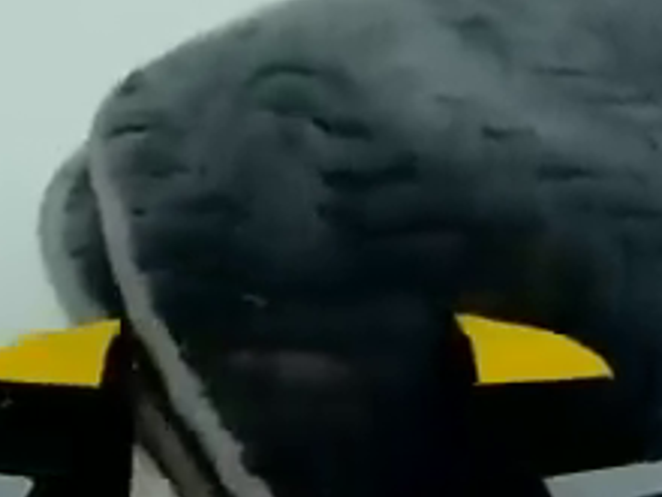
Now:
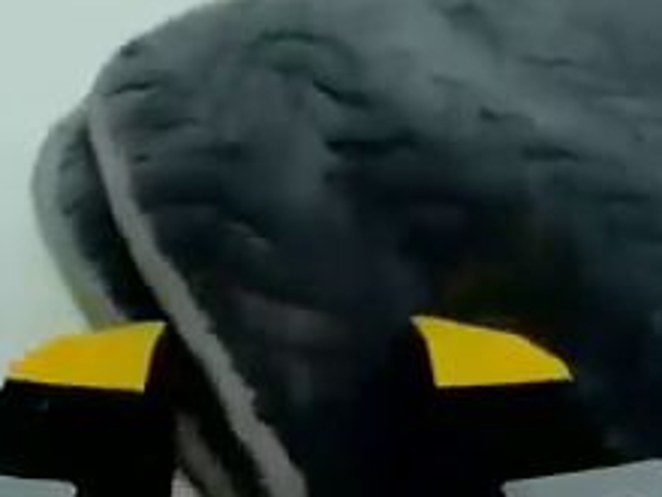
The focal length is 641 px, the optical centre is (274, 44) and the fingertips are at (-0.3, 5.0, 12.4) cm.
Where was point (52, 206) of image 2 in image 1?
[59, 247]
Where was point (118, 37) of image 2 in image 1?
[118, 74]
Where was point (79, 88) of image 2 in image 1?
[81, 130]
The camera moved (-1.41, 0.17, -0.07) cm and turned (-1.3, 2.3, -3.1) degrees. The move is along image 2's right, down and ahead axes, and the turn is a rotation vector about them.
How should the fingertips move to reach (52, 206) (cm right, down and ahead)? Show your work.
In image 1: (59, 247)
Lens distortion: too large to triangulate
Depth by eye ≈ 17.0 cm
Right of the camera ≈ -6.3 cm
Down from the camera ≈ 4.6 cm
From the fingertips = (right, down, depth) - fingertips = (-6.3, 4.6, 17.0) - (-0.3, 5.0, 12.4) = (-6.0, -0.4, 4.6) cm
Between the fingers? no
